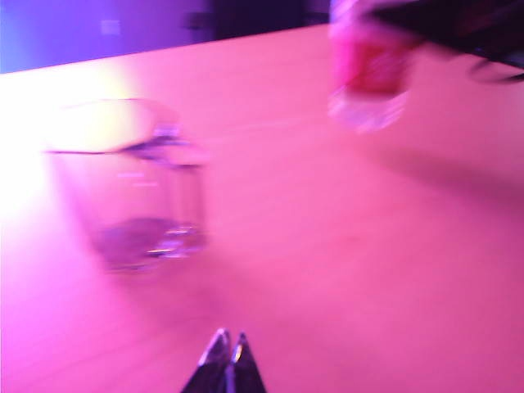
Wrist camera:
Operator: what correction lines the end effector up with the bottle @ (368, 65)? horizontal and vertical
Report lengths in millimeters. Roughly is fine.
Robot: 100mm right; 18mm up
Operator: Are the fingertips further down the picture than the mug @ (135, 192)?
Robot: Yes
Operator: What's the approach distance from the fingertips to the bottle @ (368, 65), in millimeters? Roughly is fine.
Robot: 303mm
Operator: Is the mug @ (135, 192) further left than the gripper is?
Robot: Yes
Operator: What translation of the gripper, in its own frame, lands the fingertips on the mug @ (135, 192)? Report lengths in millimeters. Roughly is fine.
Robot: 74mm left; 29mm down; 135mm forward
